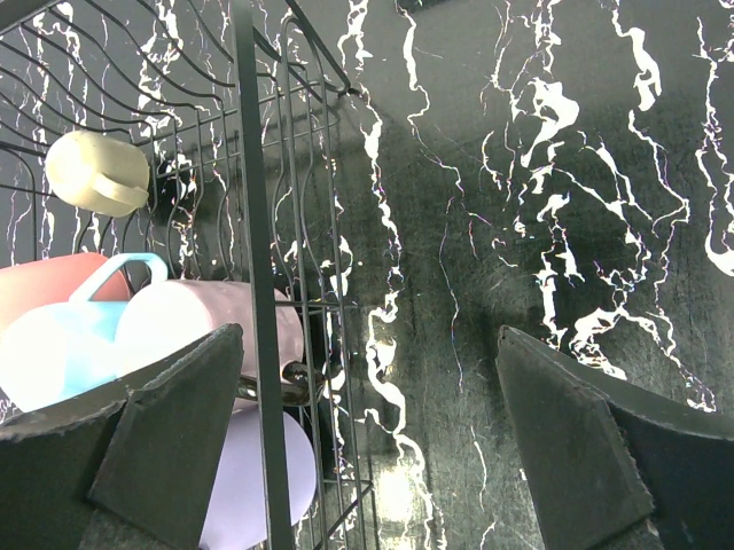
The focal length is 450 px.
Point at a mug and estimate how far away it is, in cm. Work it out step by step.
Pixel: (98, 172)
Edges: (87, 208), (109, 138)
Apparent size = √((109 - 87)² + (208 - 138)²) = 73 px
Real size ≈ 5.9 cm
Distance from the camera = focal length · real size / apparent size = 450 · 5.9 / 73 = 36.4 cm
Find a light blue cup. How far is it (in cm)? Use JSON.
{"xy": [57, 350], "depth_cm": 26.0}
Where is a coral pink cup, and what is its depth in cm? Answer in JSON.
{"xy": [31, 285], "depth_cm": 31.8}
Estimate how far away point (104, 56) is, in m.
0.454
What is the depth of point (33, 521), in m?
0.062
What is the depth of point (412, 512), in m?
0.306
